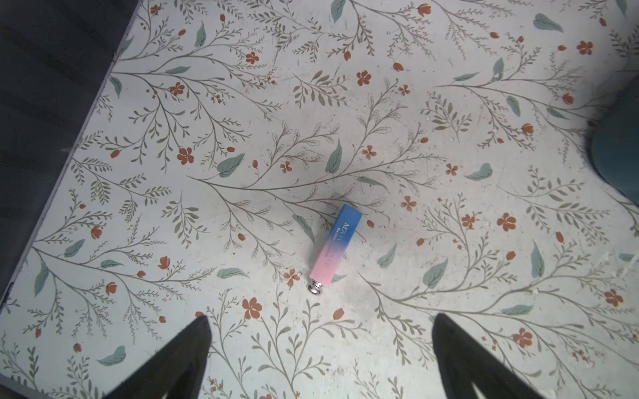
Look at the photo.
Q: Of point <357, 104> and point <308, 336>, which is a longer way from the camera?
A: point <357, 104>
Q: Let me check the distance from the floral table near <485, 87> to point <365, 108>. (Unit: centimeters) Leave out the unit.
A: 12.7
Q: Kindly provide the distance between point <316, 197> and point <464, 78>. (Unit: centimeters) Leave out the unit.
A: 19.7
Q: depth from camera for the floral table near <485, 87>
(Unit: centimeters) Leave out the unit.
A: 23.6
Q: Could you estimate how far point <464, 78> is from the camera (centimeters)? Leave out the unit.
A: 23.9
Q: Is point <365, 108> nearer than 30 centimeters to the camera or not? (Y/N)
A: Y
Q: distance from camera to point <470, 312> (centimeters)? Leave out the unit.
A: 20.4
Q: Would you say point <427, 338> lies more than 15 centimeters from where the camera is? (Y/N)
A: Y
